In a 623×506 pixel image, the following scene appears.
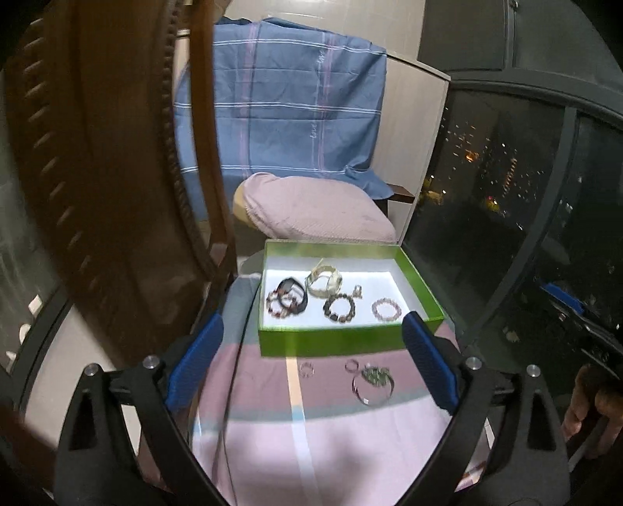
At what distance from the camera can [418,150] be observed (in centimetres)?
109.0

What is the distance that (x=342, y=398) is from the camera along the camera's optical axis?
10.48 inches

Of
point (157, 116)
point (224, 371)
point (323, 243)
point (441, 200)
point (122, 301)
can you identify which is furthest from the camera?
point (441, 200)

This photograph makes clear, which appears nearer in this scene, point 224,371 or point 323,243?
point 224,371

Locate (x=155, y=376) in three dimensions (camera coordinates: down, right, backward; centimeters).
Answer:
(4.4, -5.2, -5.9)

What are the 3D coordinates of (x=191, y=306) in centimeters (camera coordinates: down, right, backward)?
(6.4, -12.9, -22.9)

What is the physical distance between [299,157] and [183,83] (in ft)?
2.081

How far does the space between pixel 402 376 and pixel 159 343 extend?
31.6 centimetres

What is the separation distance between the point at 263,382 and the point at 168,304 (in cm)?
16.8

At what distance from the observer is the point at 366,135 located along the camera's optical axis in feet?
3.236

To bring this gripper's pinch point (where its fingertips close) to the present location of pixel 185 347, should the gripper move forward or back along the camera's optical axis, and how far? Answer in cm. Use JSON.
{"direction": "back", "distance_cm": 5.5}

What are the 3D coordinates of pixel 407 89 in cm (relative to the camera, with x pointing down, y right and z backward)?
(-76.5, 46.2, -90.8)

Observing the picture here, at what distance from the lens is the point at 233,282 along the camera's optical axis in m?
0.389

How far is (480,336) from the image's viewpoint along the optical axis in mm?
734

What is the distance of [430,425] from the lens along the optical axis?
0.227m

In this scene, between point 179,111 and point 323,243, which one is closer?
point 323,243

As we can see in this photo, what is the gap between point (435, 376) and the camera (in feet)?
0.227

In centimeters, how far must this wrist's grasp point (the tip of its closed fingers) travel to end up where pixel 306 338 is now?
17.7

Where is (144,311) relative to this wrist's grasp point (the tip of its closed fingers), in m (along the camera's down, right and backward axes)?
(0.013, -0.125, -0.012)

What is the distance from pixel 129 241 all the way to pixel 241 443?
0.241 m

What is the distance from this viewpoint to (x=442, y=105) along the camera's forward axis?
3.120ft

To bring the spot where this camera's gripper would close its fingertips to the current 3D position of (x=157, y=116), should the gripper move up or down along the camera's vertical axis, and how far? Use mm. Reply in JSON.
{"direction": "up", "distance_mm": 149}

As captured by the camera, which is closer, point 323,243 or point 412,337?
point 412,337

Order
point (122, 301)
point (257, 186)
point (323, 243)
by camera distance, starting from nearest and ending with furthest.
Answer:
point (122, 301) < point (323, 243) < point (257, 186)

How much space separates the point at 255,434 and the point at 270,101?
3.509 feet

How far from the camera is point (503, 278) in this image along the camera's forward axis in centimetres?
64.8

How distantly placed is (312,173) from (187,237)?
2.767ft
